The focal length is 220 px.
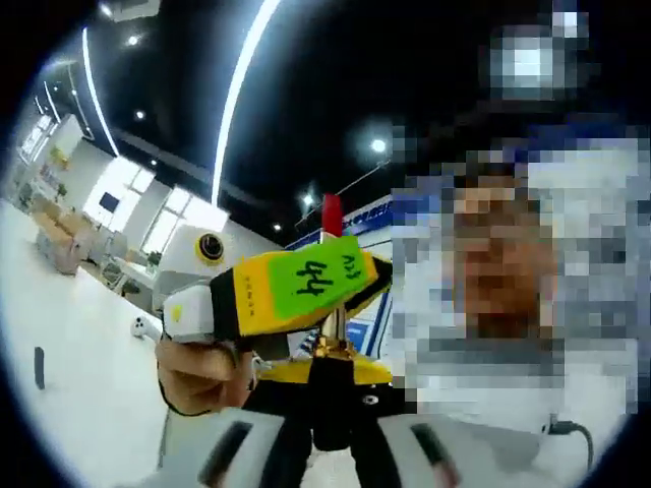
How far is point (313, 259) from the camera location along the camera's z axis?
8.1 centimetres

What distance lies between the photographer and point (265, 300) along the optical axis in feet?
0.258
